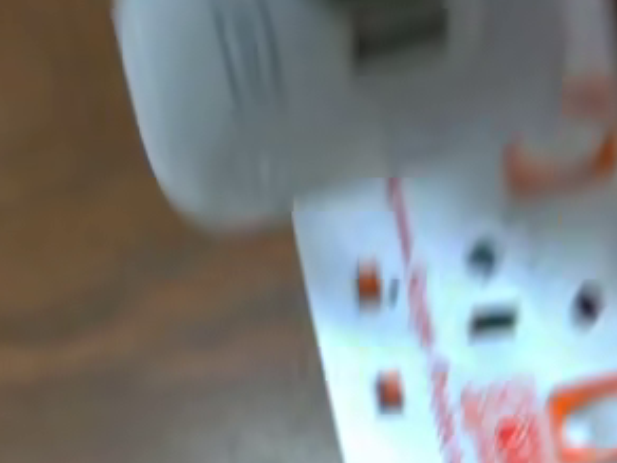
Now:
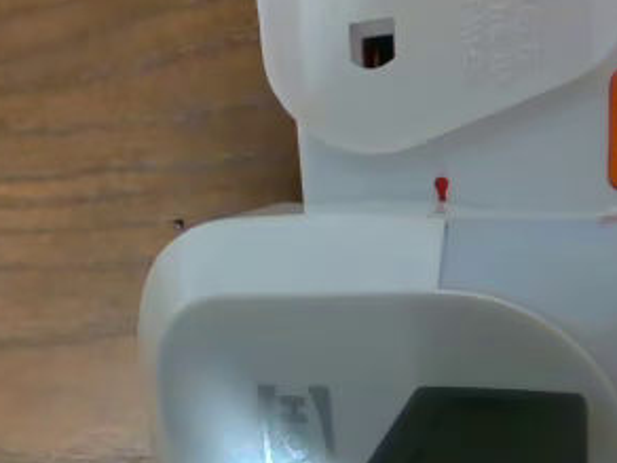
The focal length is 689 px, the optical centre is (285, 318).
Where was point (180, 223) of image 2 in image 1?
hidden
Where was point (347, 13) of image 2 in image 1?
out of view
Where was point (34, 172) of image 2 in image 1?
[23, 40]
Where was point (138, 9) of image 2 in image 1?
out of view
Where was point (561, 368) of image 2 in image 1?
out of view
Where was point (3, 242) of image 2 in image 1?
out of view
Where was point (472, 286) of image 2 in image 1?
out of view
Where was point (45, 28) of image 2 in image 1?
out of view
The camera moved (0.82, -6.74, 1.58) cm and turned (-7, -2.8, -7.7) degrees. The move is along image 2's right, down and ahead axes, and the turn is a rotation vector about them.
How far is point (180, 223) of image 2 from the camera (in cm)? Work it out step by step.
Same point in image 1: hidden, so can't triangulate
Estimated depth ≈ 14.2 cm
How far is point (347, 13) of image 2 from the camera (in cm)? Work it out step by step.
Same point in image 1: out of view, so can't triangulate
Estimated depth ≈ 9.2 cm
